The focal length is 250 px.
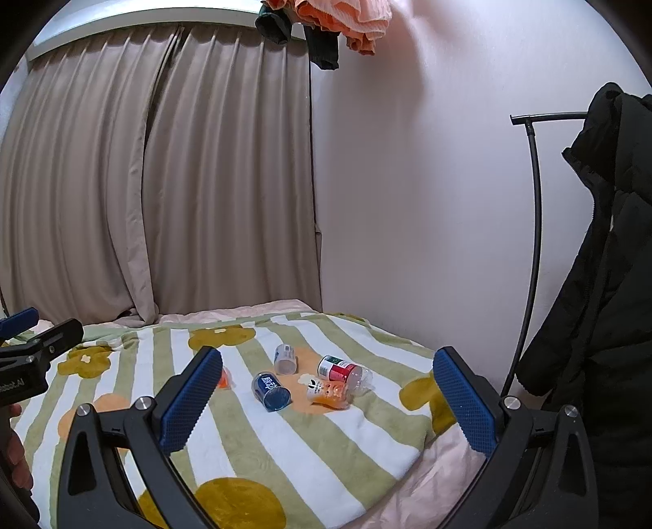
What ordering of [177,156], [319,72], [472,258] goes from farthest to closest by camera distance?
[319,72]
[177,156]
[472,258]

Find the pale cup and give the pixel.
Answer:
[285,359]

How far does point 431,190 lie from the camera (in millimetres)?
757

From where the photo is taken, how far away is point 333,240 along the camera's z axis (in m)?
1.34

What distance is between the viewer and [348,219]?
1203 millimetres

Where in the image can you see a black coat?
[599, 285]

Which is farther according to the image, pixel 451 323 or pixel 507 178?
pixel 451 323

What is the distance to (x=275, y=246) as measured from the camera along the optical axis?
4.702ft

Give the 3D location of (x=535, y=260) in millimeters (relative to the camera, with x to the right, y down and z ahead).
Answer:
(404, -31, 357)

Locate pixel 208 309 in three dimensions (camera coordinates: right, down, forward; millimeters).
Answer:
(-632, 175, 1236)

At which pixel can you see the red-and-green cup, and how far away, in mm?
(340, 369), 536 mm

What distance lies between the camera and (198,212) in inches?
46.66

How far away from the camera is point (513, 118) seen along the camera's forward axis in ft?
1.03

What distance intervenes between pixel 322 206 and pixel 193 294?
872 mm

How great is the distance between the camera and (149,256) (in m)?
1.01

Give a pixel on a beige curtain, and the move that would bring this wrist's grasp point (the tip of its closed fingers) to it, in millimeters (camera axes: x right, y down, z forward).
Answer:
(163, 183), offset (-843, -518, 905)

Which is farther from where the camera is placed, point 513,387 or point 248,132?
point 248,132

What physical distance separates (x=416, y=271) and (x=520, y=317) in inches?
16.48

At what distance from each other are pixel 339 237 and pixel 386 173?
17.88 inches

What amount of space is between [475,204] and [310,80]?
1.44 meters

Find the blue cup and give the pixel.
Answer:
[270, 392]

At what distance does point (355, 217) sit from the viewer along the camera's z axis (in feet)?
3.77

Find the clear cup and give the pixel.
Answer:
[223,379]
